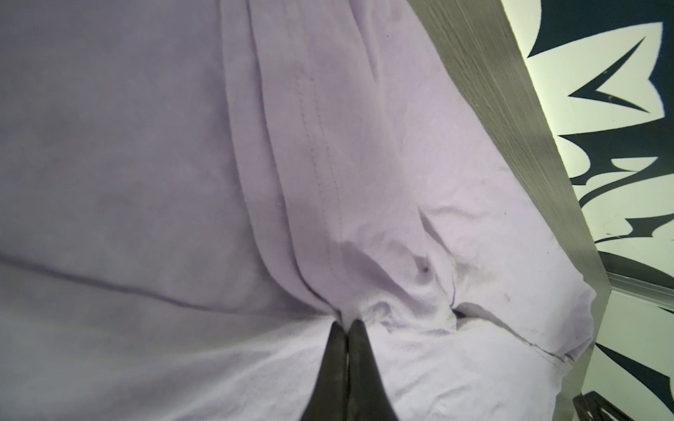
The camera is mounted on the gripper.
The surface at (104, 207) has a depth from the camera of 7.6 cm.
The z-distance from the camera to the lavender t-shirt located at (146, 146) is 8.0 cm.
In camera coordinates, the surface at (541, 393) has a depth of 34.3 cm.
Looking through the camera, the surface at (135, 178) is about 7.9 cm away.
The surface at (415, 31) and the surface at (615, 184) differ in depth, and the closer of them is the surface at (415, 31).
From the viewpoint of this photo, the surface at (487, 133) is 18.0 cm away.
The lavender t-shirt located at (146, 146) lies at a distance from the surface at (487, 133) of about 20.6 cm.
